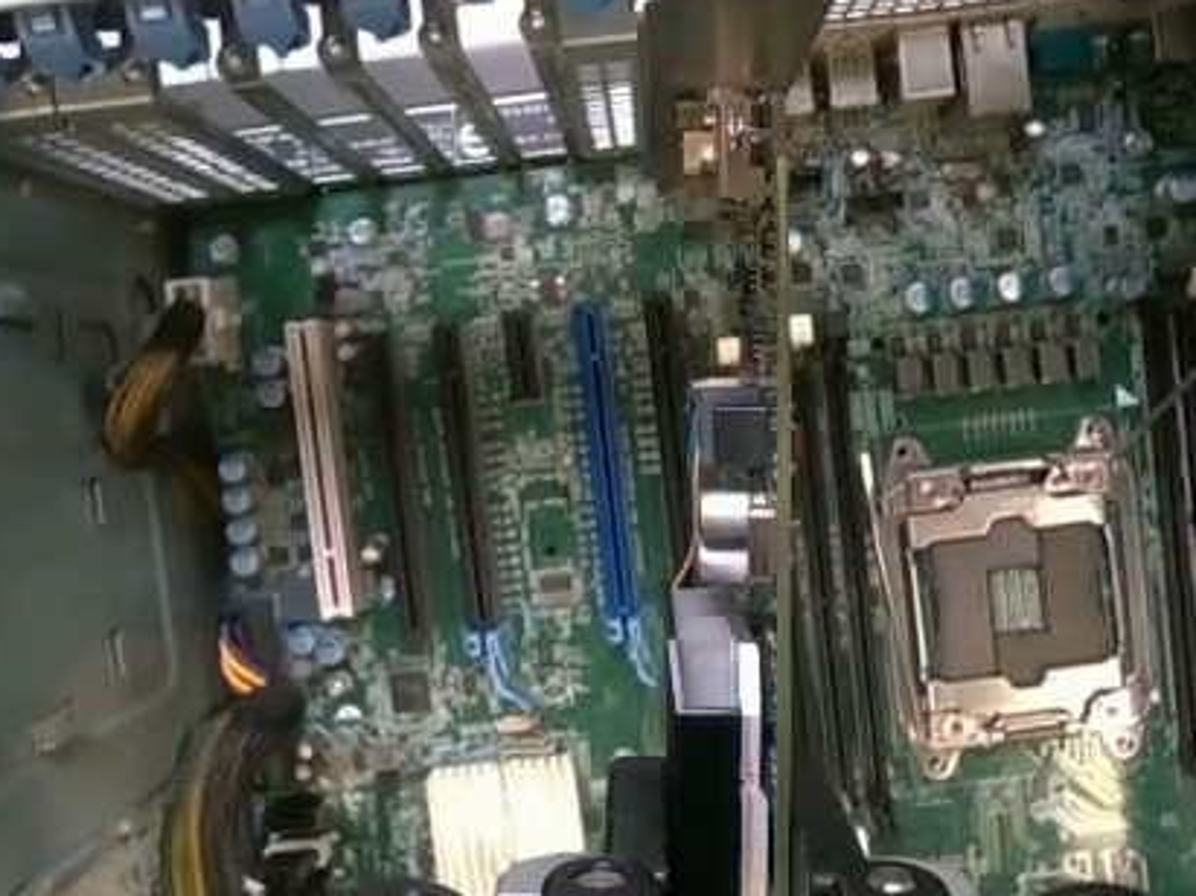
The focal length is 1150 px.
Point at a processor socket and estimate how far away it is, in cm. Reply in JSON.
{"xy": [1008, 560], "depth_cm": 33.6}
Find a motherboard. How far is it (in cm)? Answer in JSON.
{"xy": [478, 344], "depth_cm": 33.7}
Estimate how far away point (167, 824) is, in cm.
26.2
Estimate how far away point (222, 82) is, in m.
0.23
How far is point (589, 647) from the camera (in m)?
0.34
